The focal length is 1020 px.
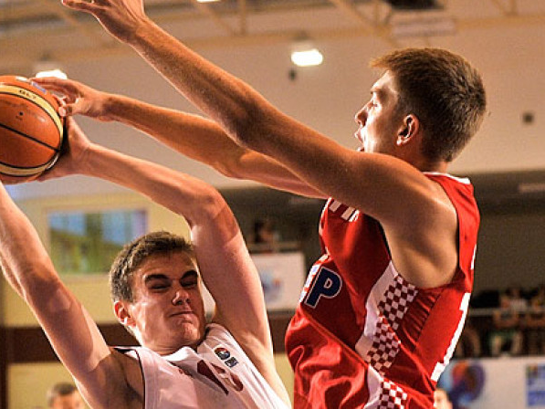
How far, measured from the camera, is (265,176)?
3.15 m

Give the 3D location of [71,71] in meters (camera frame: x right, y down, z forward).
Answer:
(-3.00, -1.98, 15.13)

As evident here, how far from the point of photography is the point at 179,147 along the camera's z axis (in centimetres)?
319

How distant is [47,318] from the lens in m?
2.86

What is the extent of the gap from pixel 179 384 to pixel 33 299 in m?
0.54

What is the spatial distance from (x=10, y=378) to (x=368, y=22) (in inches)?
309

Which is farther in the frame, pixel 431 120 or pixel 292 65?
pixel 292 65

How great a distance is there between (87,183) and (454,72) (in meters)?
13.0

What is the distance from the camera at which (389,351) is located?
2.54 meters

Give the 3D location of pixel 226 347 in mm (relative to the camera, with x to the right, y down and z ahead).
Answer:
(-148, 464, 3306)

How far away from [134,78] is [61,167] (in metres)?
11.9

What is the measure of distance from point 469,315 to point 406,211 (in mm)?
11703

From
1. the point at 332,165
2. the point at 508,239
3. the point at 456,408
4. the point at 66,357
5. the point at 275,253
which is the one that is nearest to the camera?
the point at 332,165

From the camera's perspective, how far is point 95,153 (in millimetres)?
3300

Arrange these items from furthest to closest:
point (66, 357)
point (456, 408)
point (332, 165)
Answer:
1. point (456, 408)
2. point (66, 357)
3. point (332, 165)

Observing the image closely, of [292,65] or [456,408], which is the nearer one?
[456,408]

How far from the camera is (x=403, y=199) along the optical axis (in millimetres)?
2368

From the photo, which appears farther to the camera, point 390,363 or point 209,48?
point 209,48

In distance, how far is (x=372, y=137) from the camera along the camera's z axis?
2.64 m

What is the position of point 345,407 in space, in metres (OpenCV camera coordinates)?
(0.18, 0.50, 2.53)

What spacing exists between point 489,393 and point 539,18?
4337 millimetres

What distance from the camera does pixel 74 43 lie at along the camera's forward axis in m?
14.8

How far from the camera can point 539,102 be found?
13.9 meters
